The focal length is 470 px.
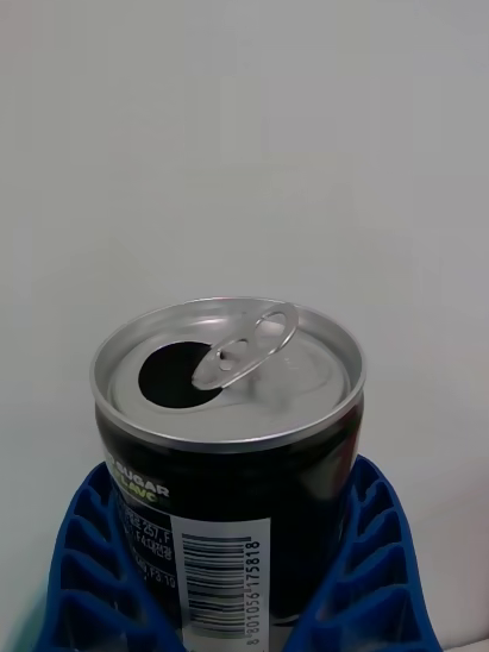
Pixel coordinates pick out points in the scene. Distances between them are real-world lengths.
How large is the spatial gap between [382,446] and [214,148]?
193 millimetres

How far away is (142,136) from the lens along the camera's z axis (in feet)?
0.609

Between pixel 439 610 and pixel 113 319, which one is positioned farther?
pixel 439 610

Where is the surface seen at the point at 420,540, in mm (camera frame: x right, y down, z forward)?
(120, 147, 325)

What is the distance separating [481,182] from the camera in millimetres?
217

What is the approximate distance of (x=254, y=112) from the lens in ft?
0.616

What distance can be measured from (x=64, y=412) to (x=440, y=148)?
0.715ft

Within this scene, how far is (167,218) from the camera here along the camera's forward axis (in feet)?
0.654

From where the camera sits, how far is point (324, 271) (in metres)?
0.222

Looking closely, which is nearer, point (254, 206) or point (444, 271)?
point (254, 206)

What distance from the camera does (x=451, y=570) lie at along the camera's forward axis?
0.347 m

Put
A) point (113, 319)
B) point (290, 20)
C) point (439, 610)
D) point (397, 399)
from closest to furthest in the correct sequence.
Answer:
point (290, 20), point (113, 319), point (397, 399), point (439, 610)

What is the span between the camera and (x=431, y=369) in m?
0.260

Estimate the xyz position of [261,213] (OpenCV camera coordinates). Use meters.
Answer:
(0.007, -0.050, 0.205)

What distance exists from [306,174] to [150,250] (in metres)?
0.076

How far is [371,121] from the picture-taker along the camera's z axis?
19.6 centimetres

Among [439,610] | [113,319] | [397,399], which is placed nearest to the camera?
[113,319]

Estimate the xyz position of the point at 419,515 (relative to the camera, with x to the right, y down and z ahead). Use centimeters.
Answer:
(11.5, 12.5, 31.3)

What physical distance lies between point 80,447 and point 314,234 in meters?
0.161

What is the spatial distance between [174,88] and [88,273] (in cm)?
8.6

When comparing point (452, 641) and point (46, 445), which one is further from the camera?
point (452, 641)

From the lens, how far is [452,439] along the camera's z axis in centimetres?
28.7

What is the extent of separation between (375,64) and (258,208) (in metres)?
0.076
